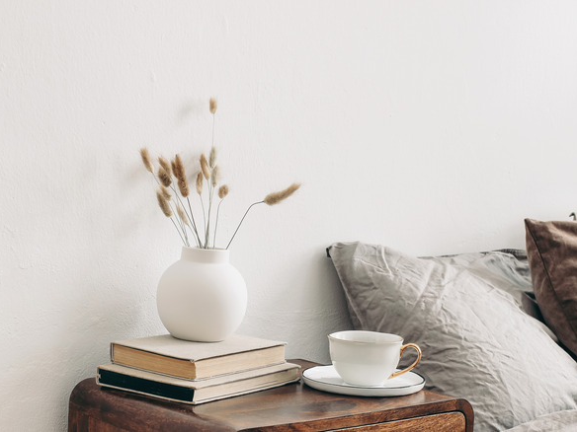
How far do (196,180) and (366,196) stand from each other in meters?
0.43

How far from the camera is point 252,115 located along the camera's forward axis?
133 centimetres

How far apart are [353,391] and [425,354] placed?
0.28 meters

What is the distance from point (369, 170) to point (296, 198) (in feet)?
0.67

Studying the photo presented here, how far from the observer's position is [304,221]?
142cm

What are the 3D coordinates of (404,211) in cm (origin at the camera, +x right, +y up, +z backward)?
(26, 1, -160)

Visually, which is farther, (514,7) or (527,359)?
(514,7)

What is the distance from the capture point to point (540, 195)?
6.31 feet

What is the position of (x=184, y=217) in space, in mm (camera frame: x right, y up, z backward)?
(-173, -2, -1190)

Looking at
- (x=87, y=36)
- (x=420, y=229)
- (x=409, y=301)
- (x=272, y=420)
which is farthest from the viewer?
(x=420, y=229)

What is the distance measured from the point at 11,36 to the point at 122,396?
55 cm

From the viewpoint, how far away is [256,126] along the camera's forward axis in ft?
4.39

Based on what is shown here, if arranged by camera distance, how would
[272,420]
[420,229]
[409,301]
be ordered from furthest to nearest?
[420,229]
[409,301]
[272,420]

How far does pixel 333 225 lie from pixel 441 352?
13.6 inches

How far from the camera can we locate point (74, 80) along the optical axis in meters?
1.11

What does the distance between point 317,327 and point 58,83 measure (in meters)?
0.69

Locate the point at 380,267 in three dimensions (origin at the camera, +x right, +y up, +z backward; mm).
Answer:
(176, -99, -1380)

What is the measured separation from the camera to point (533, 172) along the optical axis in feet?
6.22

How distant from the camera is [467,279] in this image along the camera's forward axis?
144 cm

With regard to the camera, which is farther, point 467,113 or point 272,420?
point 467,113

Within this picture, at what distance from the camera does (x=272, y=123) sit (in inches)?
53.6

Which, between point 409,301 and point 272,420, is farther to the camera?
point 409,301

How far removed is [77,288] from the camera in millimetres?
1120
